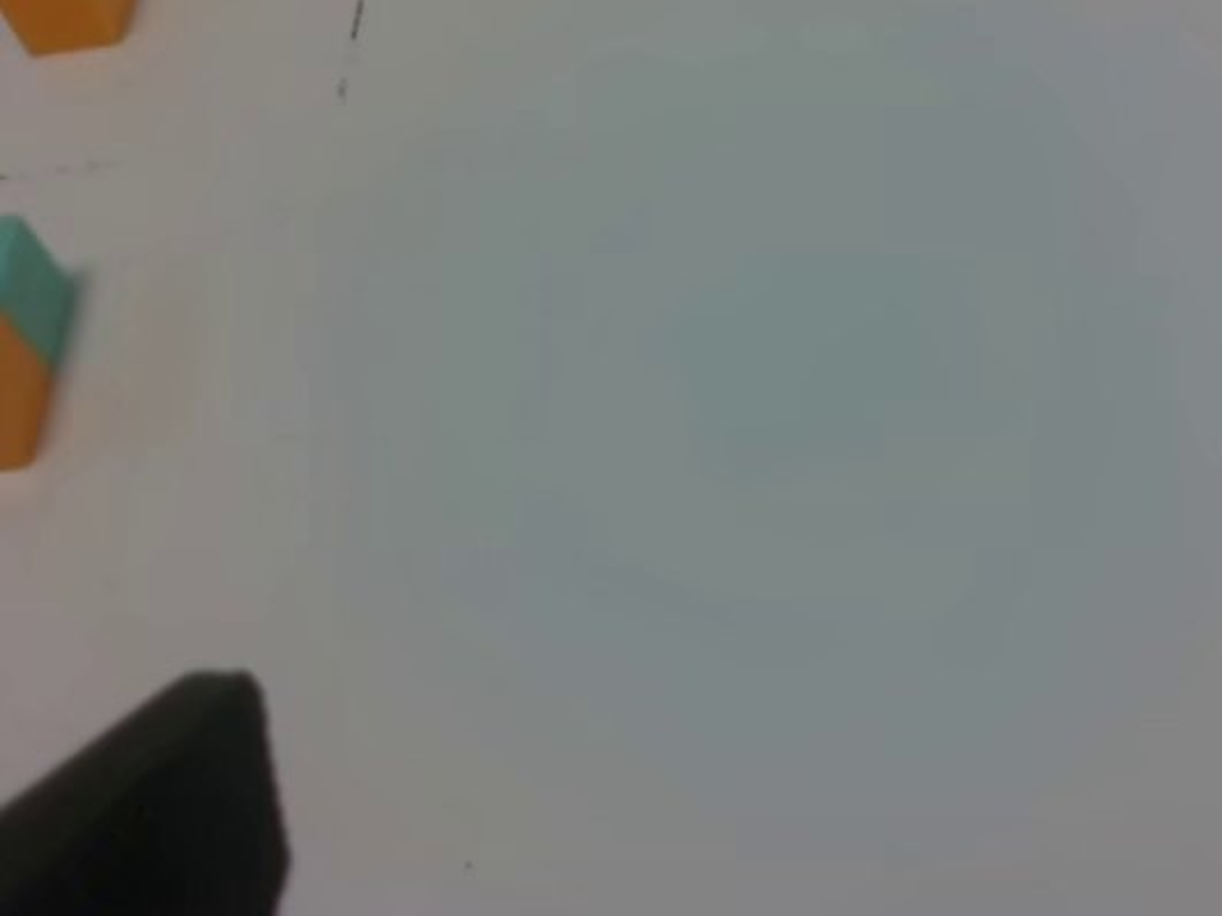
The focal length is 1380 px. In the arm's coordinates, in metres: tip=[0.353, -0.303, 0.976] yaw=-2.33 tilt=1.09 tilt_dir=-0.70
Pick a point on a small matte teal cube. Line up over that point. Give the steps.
Small matte teal cube: pixel (37, 293)
Where the gripper would land: below the picture
Error right in the picture: about -0.262 m
Error up in the picture: about 0.269 m
Picture right, in the arm's axes = (cos(yaw), sin(yaw)) = (cos(-2.33), sin(-2.33)) = (-0.688, -0.725)
Picture up, in the arm's axes = (-sin(yaw), cos(yaw)) = (0.725, -0.688)
Move = error right * picture right + error up * picture up = -0.262 * (-0.688, -0.725) + 0.269 * (0.725, -0.688) = (0.375, 0.005) m
New position = tip + move = (0.353, -0.303) + (0.375, 0.005) = (0.728, -0.298) m
Distance to move = sqrt(0.375^2 + 0.005^2) = 0.375 m
Lined up already (within 0.02 m)? 0.375 >= 0.02, so no
